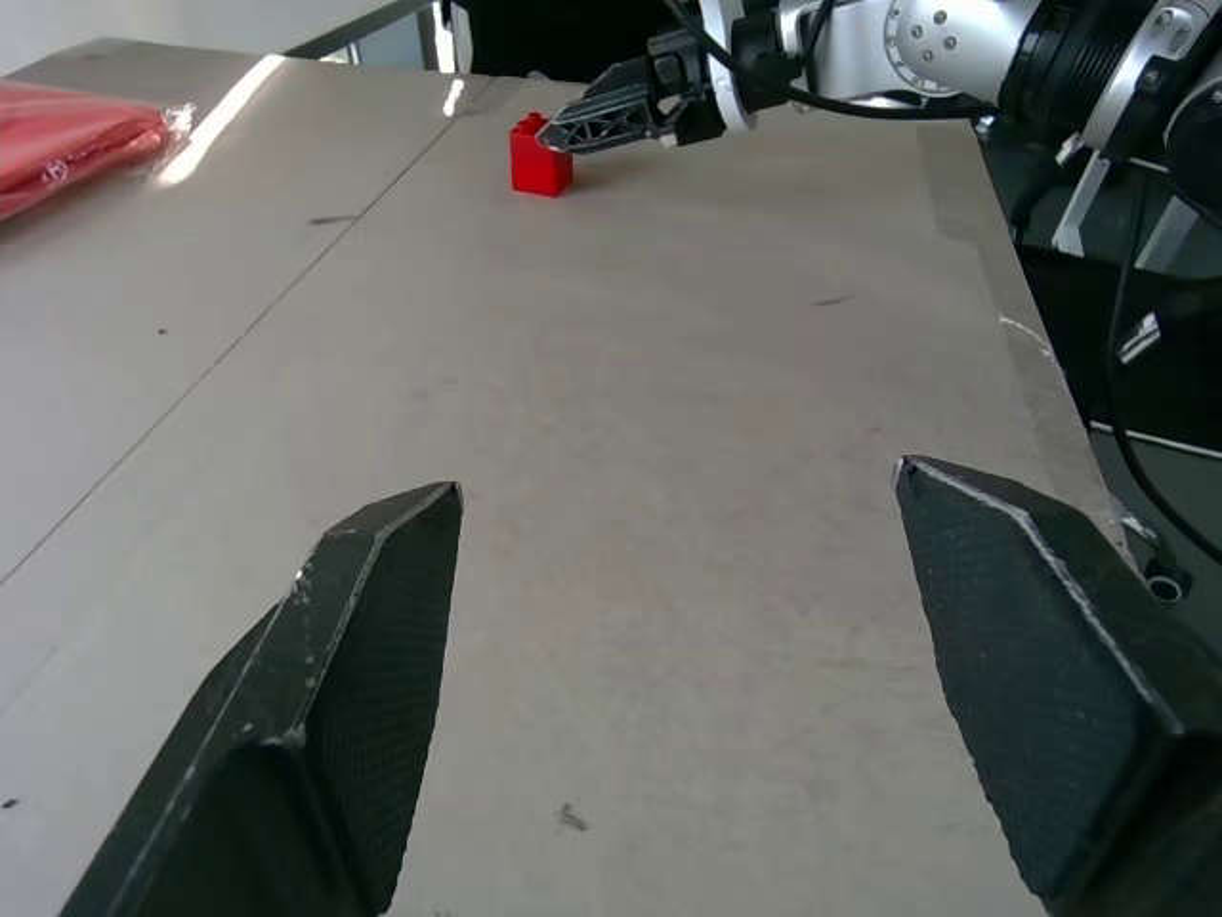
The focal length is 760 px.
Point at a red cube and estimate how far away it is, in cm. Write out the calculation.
Position in the image: (541, 170)
Edges: (541, 115), (541, 193)
Size in the image = 193 - 115 = 78 px
Actual size ~ 4.7 cm
Depth = focal length * actual size / size in the image = 760 * 4.7 / 78 = 45.8 cm
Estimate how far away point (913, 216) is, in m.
0.449
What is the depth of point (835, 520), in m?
0.273
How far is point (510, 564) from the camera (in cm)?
25.8
